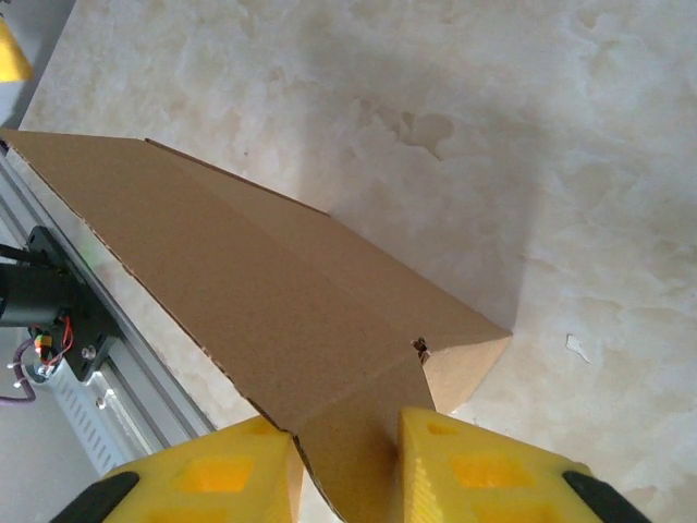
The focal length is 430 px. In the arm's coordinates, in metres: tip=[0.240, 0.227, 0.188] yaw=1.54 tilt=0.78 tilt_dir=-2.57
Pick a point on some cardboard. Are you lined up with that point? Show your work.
Cardboard: pixel (328, 318)
Where the gripper would land, going straight down: (351, 428)
Error right in the image ≈ -0.009 m
Error up in the image ≈ 0.025 m
Image right, in the arm's axes = (cos(yaw), sin(yaw)) = (cos(1.54), sin(1.54)) = (0.031, 1.000)
Image up, in the arm's axes = (-sin(yaw), cos(yaw)) = (-1.000, 0.031)
Move = error right × image right + error up × image up = -0.009 × (0.031, 1.000) + 0.025 × (-1.000, 0.031) = (-0.025, -0.008) m
New position = tip + move = (0.240, 0.227) + (-0.025, -0.008) = (0.215, 0.219) m
Length of the move = √((-0.025)² + (-0.008)²) = 0.026 m
Lined up (within 0.02 m)? 0.026 ≥ 0.02, so no
